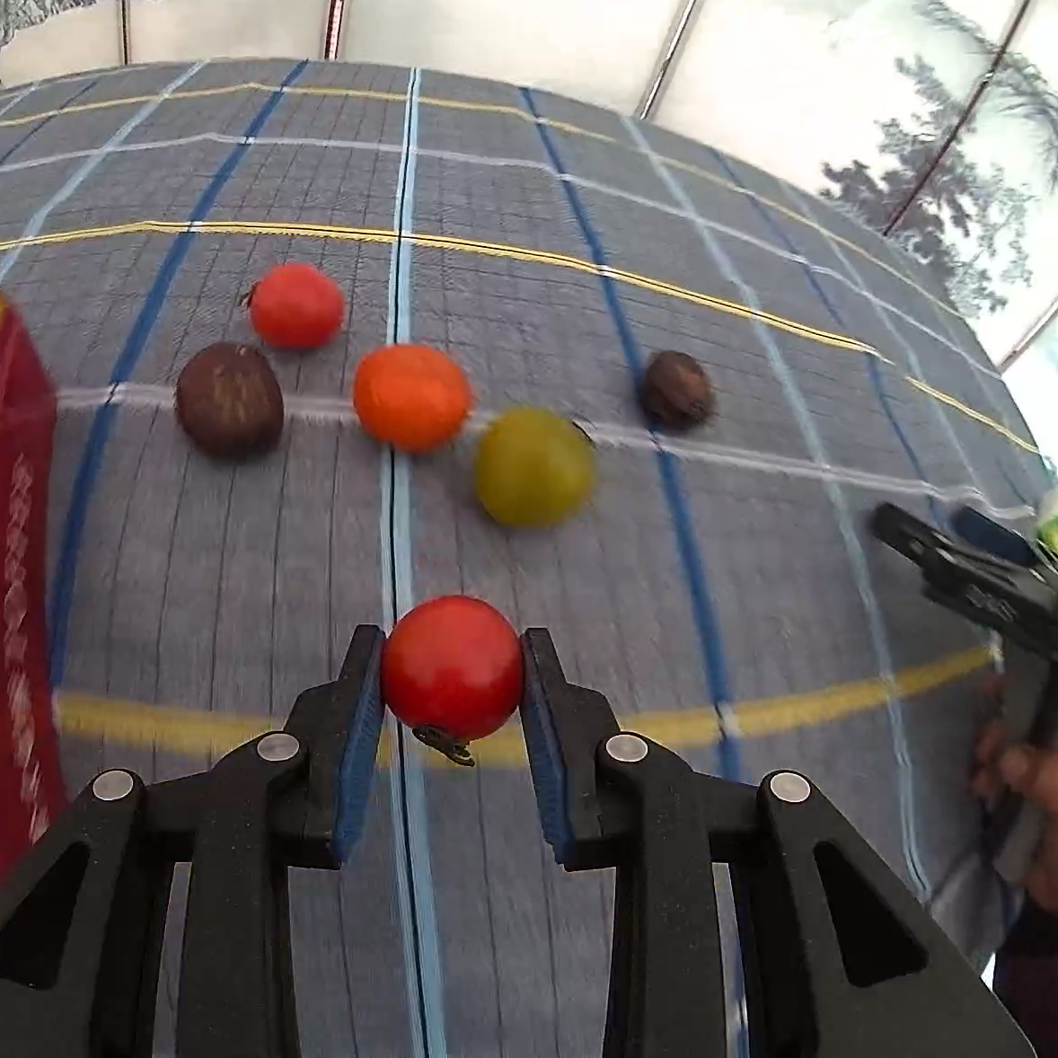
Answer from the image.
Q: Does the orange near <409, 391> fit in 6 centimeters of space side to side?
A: Yes
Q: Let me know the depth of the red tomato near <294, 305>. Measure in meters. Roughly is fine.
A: Approx. 0.18 meters
